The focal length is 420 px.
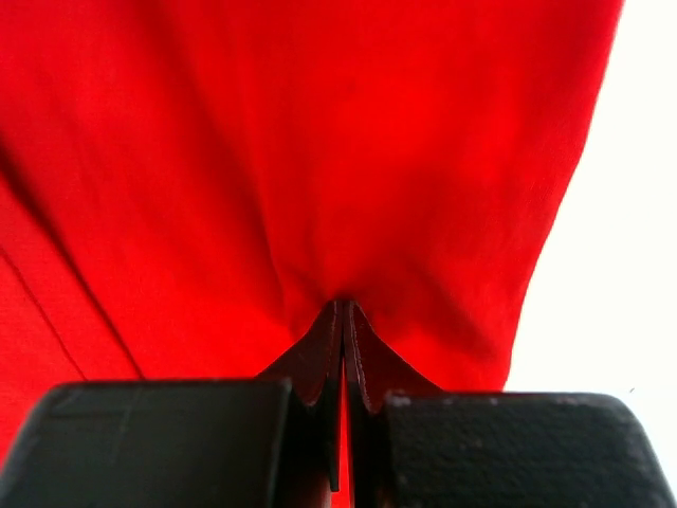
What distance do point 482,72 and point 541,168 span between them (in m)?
0.033

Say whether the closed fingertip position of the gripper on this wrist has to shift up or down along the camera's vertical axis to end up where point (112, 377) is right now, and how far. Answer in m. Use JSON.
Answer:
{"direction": "down", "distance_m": 0.030}

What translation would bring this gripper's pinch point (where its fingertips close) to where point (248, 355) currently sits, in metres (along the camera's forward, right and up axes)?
(0.016, -0.038, -0.020)

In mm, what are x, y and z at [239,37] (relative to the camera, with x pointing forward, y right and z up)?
(104, -27, 56)

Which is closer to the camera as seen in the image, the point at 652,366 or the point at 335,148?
the point at 335,148

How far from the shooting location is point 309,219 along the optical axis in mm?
130

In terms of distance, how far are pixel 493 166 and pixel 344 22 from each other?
0.057m

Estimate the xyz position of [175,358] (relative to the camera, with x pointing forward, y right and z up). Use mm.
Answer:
(166, -69, -39)

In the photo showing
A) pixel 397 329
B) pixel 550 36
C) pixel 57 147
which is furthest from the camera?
pixel 397 329

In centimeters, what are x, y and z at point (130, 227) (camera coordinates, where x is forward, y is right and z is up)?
(13.6, -7.1, 1.1)

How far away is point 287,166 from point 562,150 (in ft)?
0.258

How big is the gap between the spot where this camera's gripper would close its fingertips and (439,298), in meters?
0.034

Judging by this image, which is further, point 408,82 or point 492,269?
point 492,269

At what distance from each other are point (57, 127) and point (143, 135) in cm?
2.5

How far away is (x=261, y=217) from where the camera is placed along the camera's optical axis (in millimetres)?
132

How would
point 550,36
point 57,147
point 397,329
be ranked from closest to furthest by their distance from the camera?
point 550,36 < point 57,147 < point 397,329

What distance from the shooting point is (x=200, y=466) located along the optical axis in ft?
0.099

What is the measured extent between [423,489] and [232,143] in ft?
0.366

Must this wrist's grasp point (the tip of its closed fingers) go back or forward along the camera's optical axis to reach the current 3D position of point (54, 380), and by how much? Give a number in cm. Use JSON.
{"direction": "forward", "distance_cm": 2.2}

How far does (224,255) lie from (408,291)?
0.064m

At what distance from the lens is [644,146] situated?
119mm

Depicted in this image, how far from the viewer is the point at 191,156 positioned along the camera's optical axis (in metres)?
0.123

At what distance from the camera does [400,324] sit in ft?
0.499

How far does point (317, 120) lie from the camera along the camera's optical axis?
114mm

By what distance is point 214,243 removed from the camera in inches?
5.41

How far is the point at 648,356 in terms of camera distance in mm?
169
